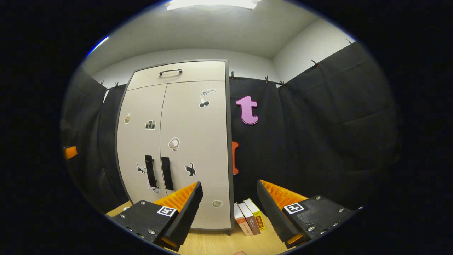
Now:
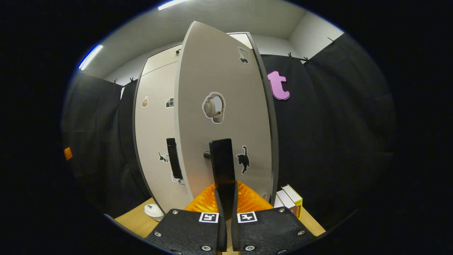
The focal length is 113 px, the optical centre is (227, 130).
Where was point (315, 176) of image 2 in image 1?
hidden
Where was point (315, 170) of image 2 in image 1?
hidden
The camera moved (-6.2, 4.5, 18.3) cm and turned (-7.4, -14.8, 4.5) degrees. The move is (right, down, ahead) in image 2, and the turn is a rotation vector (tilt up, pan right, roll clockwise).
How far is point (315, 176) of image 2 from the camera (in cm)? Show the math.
In image 1: hidden, so can't triangulate
Estimated depth: about 53.7 cm
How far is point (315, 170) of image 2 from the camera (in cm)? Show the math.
In image 1: hidden, so can't triangulate
Estimated depth: about 53.9 cm
